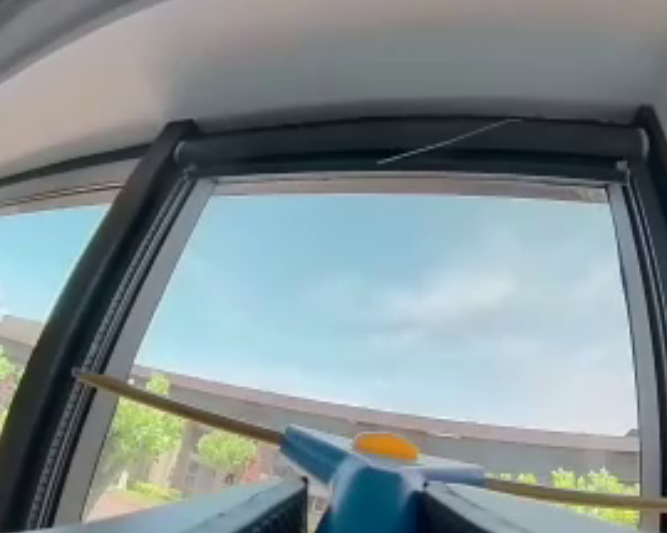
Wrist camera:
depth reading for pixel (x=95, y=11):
63.5 centimeters
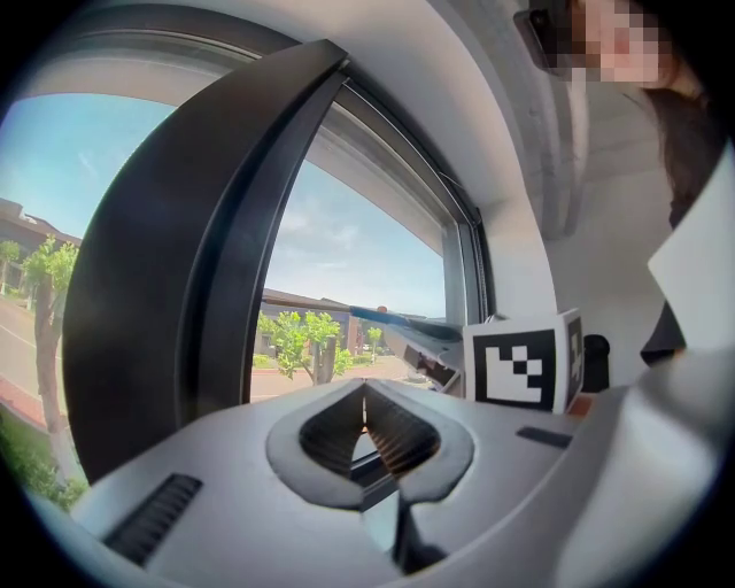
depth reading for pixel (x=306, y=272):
39.9 centimeters
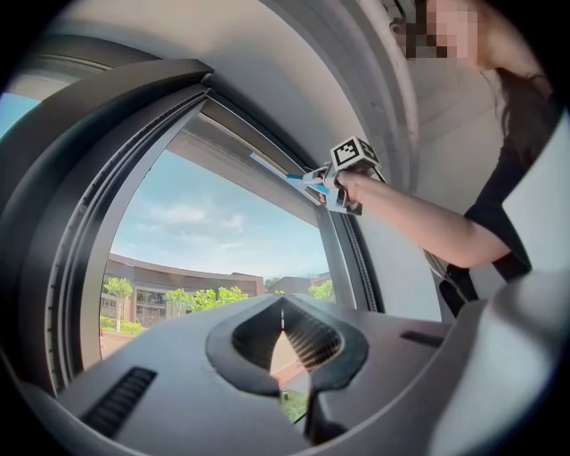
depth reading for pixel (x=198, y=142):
34.3 centimeters
